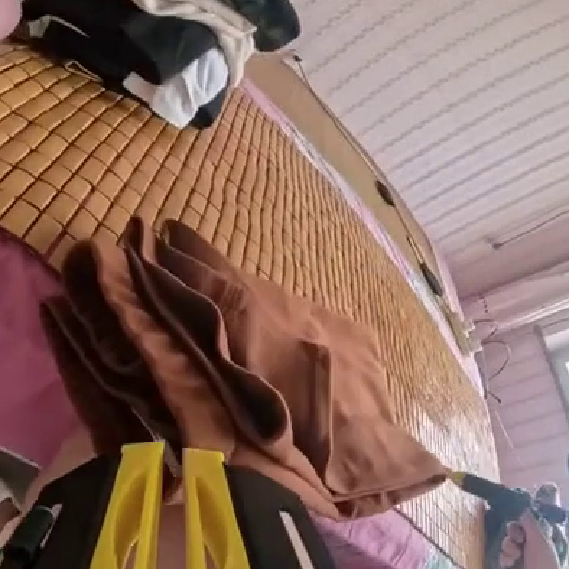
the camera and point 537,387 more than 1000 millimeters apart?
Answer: Yes.
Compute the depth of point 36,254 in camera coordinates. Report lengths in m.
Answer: 0.29 meters.
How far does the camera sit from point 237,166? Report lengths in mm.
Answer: 722 millimeters.
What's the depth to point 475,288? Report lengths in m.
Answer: 2.81 meters.
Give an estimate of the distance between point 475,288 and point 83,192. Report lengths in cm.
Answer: 286 centimeters.
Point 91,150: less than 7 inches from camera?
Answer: No.
